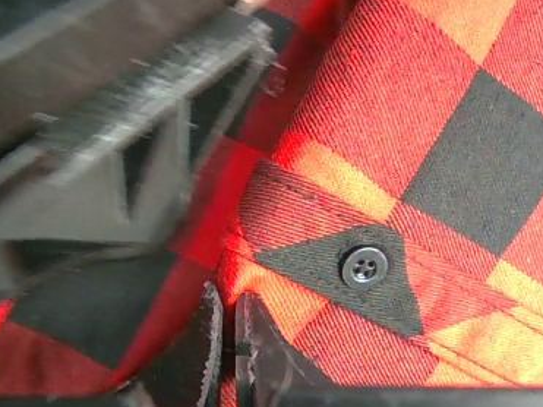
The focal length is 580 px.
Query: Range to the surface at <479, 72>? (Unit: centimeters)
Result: 16.0 centimeters.
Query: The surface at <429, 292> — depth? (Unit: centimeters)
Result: Maybe 15.9 centimeters.
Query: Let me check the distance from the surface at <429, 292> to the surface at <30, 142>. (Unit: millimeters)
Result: I get 122 millimeters.
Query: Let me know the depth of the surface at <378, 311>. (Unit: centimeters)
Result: The surface at <378, 311> sits about 15.5 centimeters away.
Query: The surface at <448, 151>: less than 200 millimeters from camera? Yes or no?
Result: yes
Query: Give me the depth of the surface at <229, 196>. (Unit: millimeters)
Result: It's about 168 millimeters away.
